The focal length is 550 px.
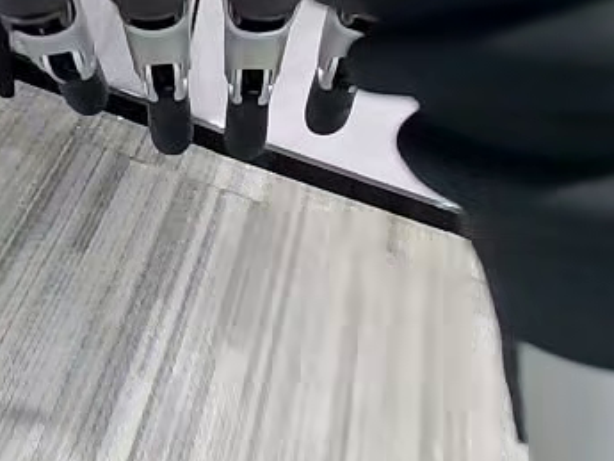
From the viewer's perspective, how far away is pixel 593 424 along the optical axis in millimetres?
80

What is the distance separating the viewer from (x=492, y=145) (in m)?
0.064

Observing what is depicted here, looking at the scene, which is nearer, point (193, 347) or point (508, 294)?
point (508, 294)

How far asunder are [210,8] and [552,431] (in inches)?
27.16

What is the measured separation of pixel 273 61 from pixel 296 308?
609 millimetres

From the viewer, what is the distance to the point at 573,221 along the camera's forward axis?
0.204 ft

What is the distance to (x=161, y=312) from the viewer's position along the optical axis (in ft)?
2.179

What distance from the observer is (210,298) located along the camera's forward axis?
27.46 inches

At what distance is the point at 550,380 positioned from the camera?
0.262 ft

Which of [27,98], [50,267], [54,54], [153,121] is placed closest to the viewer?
[54,54]

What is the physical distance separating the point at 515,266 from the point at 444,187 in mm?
12

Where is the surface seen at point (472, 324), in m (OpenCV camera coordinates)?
(0.228, 0.132, 0.830)

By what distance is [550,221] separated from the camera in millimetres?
63

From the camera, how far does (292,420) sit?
2.185 feet

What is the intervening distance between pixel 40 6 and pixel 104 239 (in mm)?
625

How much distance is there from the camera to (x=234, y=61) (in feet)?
0.477

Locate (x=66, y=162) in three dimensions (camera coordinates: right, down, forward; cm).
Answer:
(-32.2, -9.1, 70.9)

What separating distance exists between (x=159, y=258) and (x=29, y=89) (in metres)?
0.314

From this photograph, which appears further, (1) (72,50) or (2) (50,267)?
(2) (50,267)

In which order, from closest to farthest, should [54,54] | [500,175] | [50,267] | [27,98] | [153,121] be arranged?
[500,175], [54,54], [153,121], [50,267], [27,98]

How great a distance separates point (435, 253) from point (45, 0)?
81.2 cm

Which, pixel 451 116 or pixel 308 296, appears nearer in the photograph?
pixel 451 116

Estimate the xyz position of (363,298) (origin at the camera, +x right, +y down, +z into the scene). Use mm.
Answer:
(75, 92, 783)
